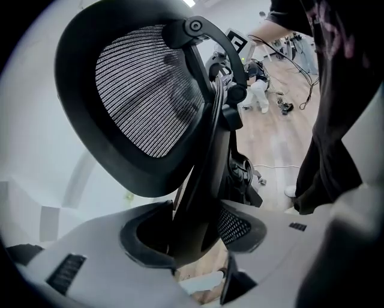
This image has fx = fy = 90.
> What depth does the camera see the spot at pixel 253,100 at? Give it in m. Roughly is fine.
1.30 m.
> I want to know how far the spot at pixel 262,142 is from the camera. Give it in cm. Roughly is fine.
Close to 98 cm.
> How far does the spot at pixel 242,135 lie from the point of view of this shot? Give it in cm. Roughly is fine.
The spot at pixel 242,135 sits about 124 cm away.
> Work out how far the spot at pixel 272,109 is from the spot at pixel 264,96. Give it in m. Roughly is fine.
Just about 0.23 m.
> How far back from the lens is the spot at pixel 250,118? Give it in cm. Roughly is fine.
Roughly 128 cm from the viewpoint.
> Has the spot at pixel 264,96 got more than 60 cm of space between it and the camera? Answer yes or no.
Yes
